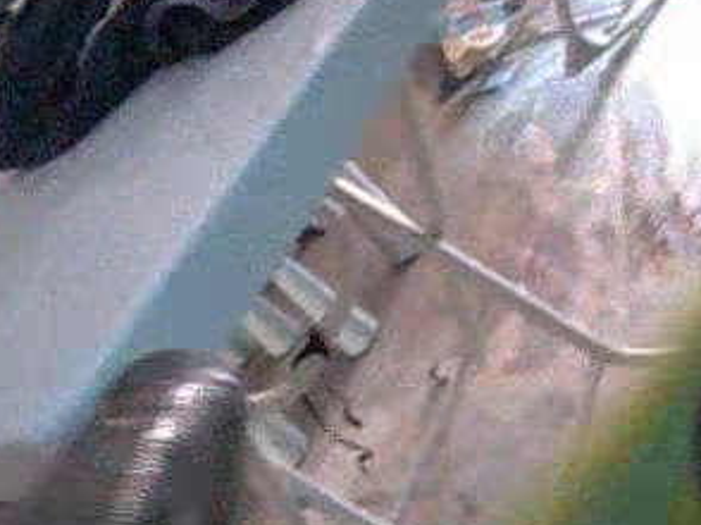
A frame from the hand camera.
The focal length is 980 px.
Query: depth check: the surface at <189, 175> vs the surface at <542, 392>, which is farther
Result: surface at <542, 392>
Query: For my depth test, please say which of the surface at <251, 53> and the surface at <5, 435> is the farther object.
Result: surface at <251, 53>
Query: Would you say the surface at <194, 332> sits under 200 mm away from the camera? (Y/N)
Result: N
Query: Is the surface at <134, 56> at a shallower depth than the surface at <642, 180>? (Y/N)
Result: Y
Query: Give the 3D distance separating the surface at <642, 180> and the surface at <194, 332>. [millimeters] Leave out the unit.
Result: 1200
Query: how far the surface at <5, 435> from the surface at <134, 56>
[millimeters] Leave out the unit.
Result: 443
